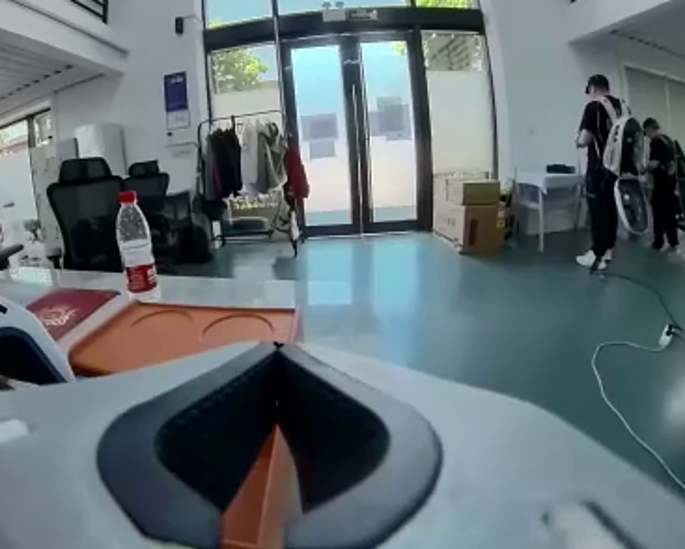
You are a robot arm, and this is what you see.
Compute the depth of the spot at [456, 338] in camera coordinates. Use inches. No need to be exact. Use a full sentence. The spot at [456, 338] appears at a camera distance of 63 in.
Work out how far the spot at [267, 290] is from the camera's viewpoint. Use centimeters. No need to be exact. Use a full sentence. In camera coordinates, the spot at [267, 290] has a depth of 59 cm.
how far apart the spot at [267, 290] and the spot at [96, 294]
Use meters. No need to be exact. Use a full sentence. The estimated distance from the spot at [96, 294] to the spot at [267, 290] is 0.34 m.
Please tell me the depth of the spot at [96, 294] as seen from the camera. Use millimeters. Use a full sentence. The camera sees the spot at [96, 294] at a depth of 400 mm.
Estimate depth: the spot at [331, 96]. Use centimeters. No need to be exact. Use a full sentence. Relative to the camera, the spot at [331, 96] sits at a depth of 277 cm.
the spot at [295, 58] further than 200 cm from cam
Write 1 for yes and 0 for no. 1
